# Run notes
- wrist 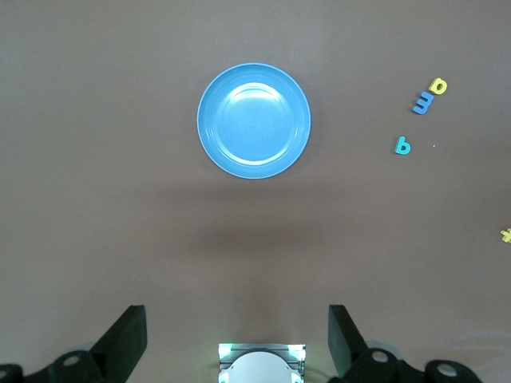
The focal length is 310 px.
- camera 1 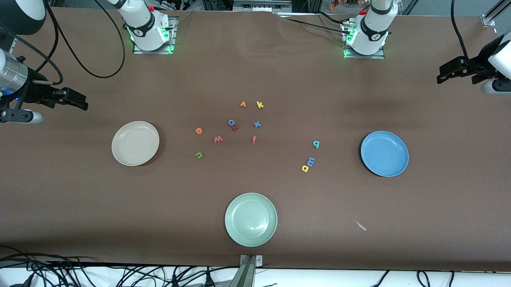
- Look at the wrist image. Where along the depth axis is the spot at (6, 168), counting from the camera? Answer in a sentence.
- The spot at (6, 168) has a depth from the camera of 577 mm.
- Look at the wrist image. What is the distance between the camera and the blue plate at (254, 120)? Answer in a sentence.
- Looking through the camera, the blue plate at (254, 120) is about 553 mm away.
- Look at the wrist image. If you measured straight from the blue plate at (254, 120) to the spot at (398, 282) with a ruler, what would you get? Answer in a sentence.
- The 3D distance between the blue plate at (254, 120) and the spot at (398, 282) comes to 449 mm.
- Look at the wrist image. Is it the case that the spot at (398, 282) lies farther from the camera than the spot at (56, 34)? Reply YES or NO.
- YES
